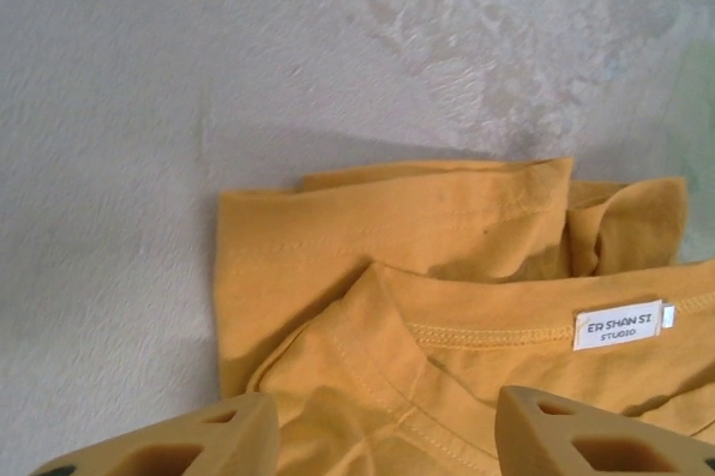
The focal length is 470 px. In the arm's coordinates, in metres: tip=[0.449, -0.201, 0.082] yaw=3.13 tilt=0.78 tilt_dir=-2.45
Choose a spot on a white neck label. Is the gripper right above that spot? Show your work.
White neck label: pixel (618, 326)
Going straight down, the gripper lands at: (280, 362)
Offset right in the image ≈ 0.139 m
Offset up in the image ≈ 0.001 m
Image right, in the arm's axes = (cos(yaw), sin(yaw)) = (cos(3.13), sin(3.13)) = (-1.000, 0.012)
Image up, in the arm's axes = (-sin(yaw), cos(yaw)) = (-0.012, -1.000)
Move = offset right * image right + offset up * image up = 0.139 * (-1.000, 0.012) + 0.001 * (-0.012, -1.000) = (-0.139, 0.001) m
Goal = tip + move = (0.449, -0.201) + (-0.139, 0.001) = (0.310, -0.200) m
Length of the move = sqrt((-0.139)^2 + 0.001^2) = 0.139 m
Lined up (within 0.02 m)? 0.139 >= 0.02, so no
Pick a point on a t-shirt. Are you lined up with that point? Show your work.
T-shirt: pixel (480, 232)
Going straight down, the gripper lands at: (280, 362)
Offset right in the image ≈ 0.079 m
Offset up in the image ≈ 0.039 m
Image right, in the arm's axes = (cos(yaw), sin(yaw)) = (cos(3.13), sin(3.13)) = (-1.000, 0.012)
Image up, in the arm's axes = (-sin(yaw), cos(yaw)) = (-0.012, -1.000)
Move = offset right * image right + offset up * image up = 0.079 * (-1.000, 0.012) + 0.039 * (-0.012, -1.000) = (-0.079, -0.038) m
Goal = tip + move = (0.449, -0.201) + (-0.079, -0.038) = (0.370, -0.239) m
Length of the move = sqrt((-0.079)^2 + (-0.038)^2) = 0.088 m
Lined up (within 0.02 m)? 0.088 >= 0.02, so no
